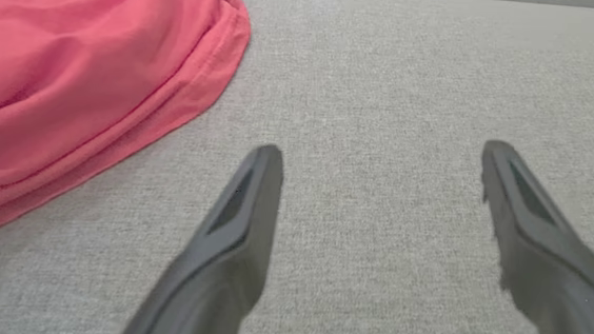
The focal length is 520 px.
Quick one: point (279,83) or point (583,272), which is farther out from the camera?
That would be point (279,83).
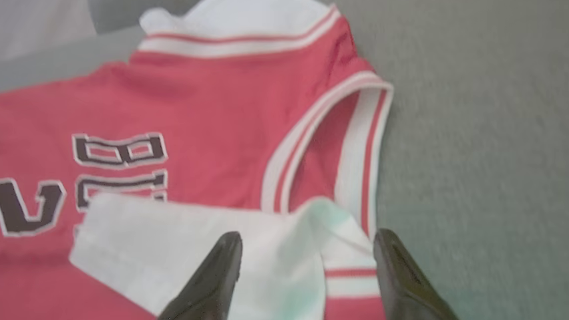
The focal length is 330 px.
Quick one: point (67,199) or point (544,270), which is farther out from the camera?
That would be point (67,199).
